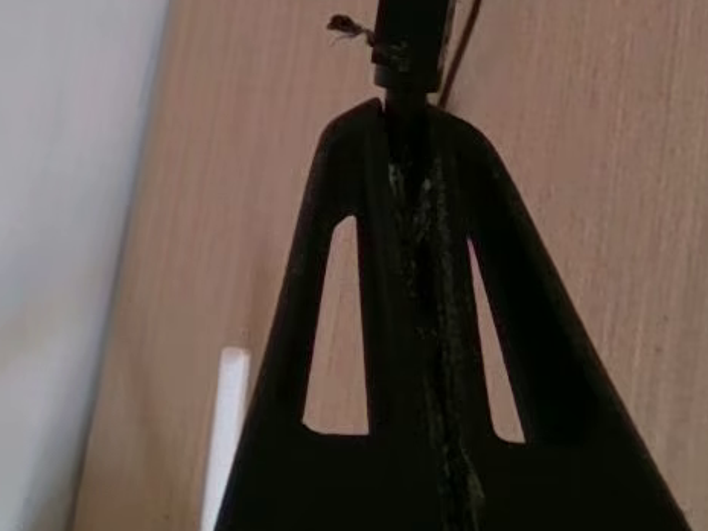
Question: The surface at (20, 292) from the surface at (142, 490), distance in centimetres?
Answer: 11.0

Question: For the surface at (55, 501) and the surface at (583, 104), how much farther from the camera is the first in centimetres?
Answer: 14.3

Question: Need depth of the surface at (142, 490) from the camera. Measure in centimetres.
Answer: 46.9

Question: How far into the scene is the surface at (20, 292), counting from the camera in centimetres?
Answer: 47.4

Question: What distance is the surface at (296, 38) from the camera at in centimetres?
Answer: 45.0

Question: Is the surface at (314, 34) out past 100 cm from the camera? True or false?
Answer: False.

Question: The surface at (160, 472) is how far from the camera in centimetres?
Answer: 46.4

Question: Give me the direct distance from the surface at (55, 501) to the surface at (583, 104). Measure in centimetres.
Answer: 32.3

